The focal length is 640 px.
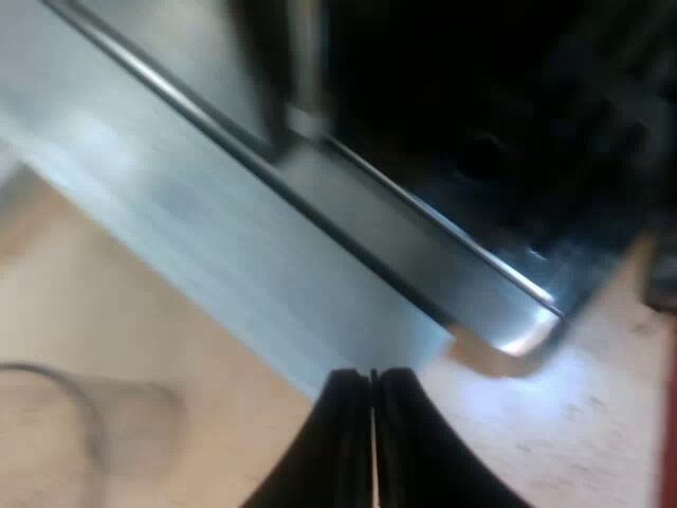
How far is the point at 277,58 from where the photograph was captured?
0.18 metres

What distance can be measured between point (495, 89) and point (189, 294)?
13.8cm

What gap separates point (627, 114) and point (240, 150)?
0.15 m

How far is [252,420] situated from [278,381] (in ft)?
0.07

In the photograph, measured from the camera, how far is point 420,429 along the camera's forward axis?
9.2 centimetres

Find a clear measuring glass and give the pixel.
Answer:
(127, 423)

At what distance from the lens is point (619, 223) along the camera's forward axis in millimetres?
235

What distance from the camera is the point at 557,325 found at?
229 mm

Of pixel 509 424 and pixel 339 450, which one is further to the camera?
pixel 509 424

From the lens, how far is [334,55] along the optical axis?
0.20 m

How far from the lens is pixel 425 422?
9.4 cm

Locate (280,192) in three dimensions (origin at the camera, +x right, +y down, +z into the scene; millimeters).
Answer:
(-25, -30, 242)

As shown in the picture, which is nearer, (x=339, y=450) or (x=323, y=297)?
(x=339, y=450)

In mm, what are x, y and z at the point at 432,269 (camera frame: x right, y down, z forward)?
(31, 0, 234)

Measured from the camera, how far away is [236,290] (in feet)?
0.78

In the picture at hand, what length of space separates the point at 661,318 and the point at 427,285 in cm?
12.4

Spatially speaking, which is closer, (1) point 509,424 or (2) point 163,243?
(2) point 163,243

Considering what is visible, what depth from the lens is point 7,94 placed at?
25.0 centimetres
